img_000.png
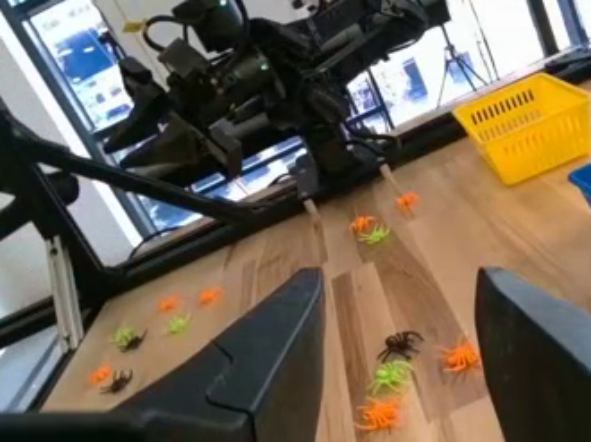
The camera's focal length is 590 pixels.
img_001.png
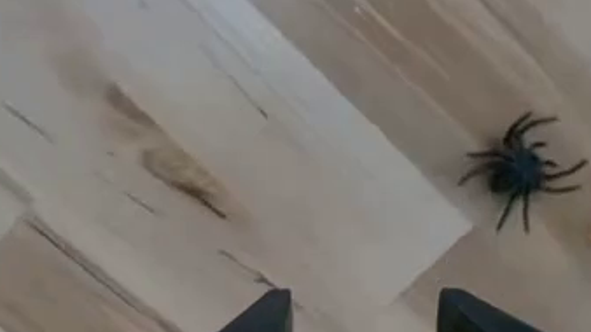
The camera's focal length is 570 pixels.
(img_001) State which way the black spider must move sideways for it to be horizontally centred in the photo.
left

